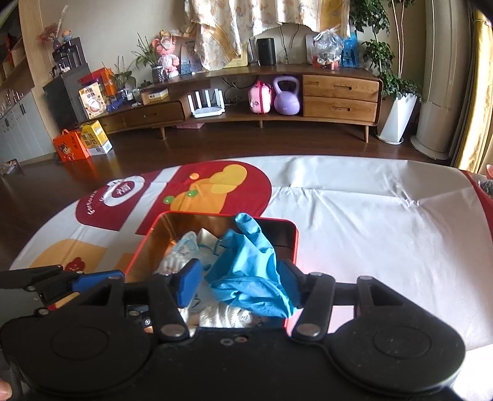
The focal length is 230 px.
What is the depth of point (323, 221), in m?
0.337
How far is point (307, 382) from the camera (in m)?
0.038
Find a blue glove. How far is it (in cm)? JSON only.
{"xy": [243, 277], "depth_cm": 19.2}
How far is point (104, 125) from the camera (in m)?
1.731
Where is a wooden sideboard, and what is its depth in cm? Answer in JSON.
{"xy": [344, 95], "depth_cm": 121.5}
